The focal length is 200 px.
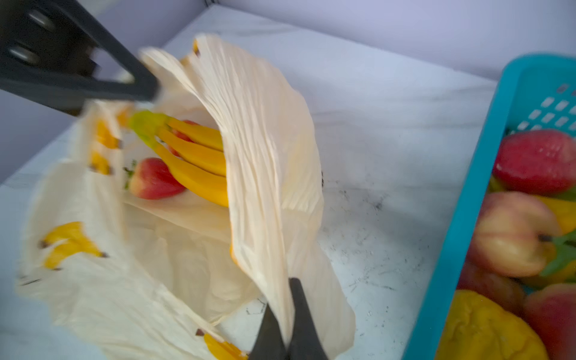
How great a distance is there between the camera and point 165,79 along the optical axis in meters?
0.13

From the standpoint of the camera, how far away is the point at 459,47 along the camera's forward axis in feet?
1.05

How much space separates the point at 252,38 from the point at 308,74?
7.28 inches

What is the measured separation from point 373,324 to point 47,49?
32.8cm

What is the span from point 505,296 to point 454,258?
7.7 cm

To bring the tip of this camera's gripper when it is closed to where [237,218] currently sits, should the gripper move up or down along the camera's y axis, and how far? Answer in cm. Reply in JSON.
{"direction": "up", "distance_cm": 3.3}

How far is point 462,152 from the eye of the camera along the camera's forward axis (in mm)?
268

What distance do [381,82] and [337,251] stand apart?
0.27 meters

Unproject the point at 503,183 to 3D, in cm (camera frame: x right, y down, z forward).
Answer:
(20.5, 0.8, 18.9)

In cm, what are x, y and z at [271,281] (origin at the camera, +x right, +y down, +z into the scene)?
(-0.5, 3.8, 7.6)

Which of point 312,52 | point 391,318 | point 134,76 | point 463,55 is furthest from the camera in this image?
point 312,52

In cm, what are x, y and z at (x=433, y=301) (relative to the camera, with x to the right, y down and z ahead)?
(9.3, 7.5, 12.5)

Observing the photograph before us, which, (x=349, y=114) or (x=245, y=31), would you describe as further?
(x=245, y=31)

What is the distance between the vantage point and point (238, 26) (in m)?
0.50

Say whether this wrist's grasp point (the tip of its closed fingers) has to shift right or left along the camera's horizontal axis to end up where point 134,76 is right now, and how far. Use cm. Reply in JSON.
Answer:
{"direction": "left", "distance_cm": 9.4}

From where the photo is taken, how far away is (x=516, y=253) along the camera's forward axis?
0.14 metres

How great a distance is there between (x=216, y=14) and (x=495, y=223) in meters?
0.68

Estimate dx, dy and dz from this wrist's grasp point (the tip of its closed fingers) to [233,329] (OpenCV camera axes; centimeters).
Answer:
(-5.7, 11.4, 13.4)

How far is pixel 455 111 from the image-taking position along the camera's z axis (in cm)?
29.6

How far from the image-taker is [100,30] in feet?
0.40

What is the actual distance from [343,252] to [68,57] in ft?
0.94

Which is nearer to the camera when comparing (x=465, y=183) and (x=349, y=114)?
(x=465, y=183)

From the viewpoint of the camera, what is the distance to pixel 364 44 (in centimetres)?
41.3

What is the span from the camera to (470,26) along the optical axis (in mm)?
297

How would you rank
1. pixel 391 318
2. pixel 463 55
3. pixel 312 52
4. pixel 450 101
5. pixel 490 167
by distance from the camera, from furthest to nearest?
pixel 312 52
pixel 463 55
pixel 450 101
pixel 391 318
pixel 490 167

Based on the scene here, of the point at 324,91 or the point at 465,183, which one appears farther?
the point at 324,91

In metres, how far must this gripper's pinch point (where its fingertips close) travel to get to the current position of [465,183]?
0.16
